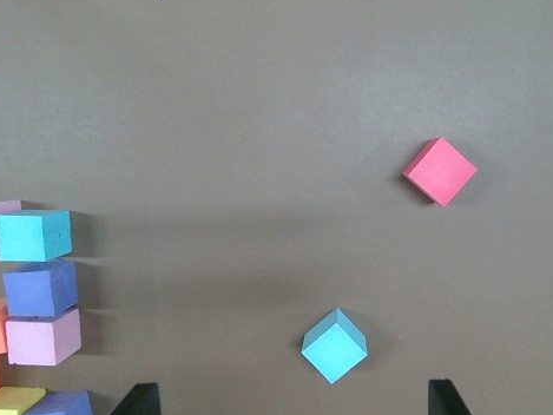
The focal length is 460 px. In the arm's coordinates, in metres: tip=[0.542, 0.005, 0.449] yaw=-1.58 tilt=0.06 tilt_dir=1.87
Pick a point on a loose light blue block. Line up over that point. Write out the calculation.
Loose light blue block: at (335, 346)
Spot straight below the gripper: (333, 220)
Gap right in the image: about 0.003 m
Gap up in the image: about -0.152 m
Image right, in the arm's axes = (cos(yaw), sin(yaw)) = (cos(-1.58), sin(-1.58)) = (-0.009, -1.000)
Image up, in the arm's axes = (-sin(yaw), cos(yaw)) = (1.000, -0.009)
Move = gap right * image right + gap up * image up = 0.003 * (-0.009, -1.000) + (-0.152) * (1.000, -0.009) = (-0.152, -0.002) m
Goal = tip + move = (0.542, 0.005) + (-0.152, -0.002) = (0.390, 0.003) m
Length of the move = sqrt((-0.152)^2 + (-0.002)^2) = 0.152 m
Lined up before the move (within 0.02 m)? 0.152 >= 0.02, so no
